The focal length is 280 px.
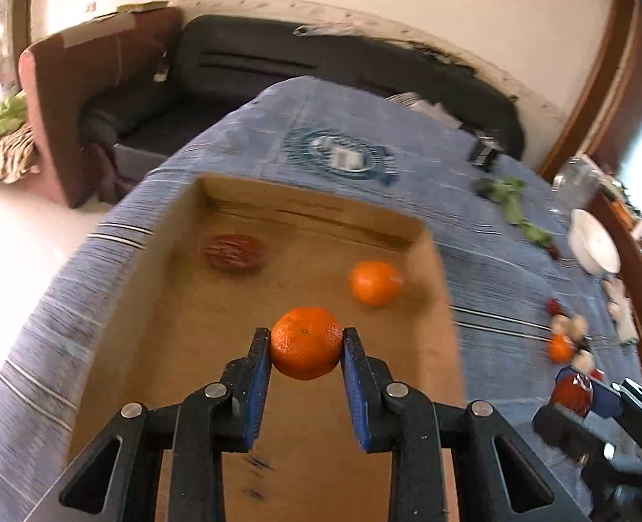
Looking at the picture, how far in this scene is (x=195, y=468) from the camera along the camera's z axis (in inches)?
1.90

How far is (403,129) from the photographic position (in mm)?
477

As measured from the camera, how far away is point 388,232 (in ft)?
0.804

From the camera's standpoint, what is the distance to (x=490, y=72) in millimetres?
1041

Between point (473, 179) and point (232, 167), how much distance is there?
1.252 ft

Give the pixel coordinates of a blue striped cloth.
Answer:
[483, 275]

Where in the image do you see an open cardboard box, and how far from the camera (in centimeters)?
[161, 302], 17.1 centimeters

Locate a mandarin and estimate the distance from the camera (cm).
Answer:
(307, 342), 10.6 cm

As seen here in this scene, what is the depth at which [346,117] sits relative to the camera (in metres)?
0.444

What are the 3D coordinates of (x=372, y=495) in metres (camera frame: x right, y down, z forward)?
(0.033, 0.139, 0.124)

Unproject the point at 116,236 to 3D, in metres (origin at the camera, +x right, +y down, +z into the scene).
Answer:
(-0.168, -0.021, 0.189)

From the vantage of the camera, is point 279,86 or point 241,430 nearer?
point 241,430

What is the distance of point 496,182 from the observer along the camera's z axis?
41.7cm

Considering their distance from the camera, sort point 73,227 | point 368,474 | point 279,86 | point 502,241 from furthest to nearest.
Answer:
point 73,227 → point 279,86 → point 502,241 → point 368,474

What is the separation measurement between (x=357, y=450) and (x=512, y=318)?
214mm

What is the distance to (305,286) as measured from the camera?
0.685ft

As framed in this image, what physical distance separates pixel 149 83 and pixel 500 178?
4.797 feet

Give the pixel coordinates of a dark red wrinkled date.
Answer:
(235, 252)

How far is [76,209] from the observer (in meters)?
1.064

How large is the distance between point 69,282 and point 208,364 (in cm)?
13.2

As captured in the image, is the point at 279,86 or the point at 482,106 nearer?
the point at 279,86
